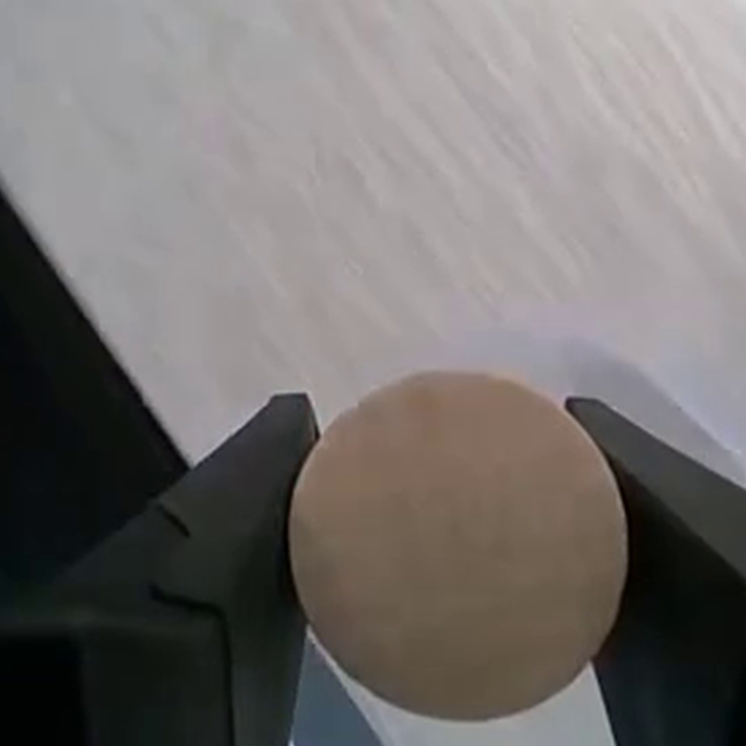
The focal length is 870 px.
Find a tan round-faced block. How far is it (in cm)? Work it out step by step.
Position in the image: (456, 529)
Endpoints: (457, 373), (457, 717)
Size in pixels = 717 - 373 = 344 px
Real size: about 2.9 cm
Depth = focal length * real size / size in pixels = 870 * 2.9 / 344 = 7.3 cm
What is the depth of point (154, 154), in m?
0.26
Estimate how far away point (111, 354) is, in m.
0.27
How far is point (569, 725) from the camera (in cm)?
21.3
